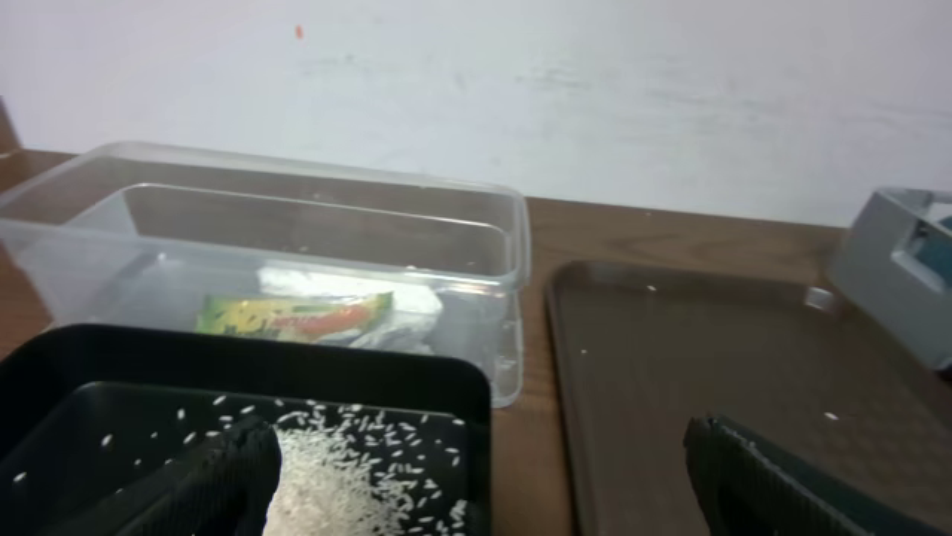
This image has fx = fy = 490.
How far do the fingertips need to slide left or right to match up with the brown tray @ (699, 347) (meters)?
Right by 0.182 meters.
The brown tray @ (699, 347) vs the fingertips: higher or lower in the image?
Higher.
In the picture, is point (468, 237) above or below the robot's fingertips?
Above.
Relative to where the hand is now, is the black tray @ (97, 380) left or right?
Left.
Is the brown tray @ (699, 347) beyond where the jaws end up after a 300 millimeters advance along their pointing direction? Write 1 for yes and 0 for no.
0
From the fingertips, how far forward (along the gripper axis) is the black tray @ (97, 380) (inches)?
6.8 inches.
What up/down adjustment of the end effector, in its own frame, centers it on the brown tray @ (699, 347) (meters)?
Down by 0.161 meters.
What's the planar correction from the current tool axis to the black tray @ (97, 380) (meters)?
Left by 0.244 meters, down by 0.126 meters.
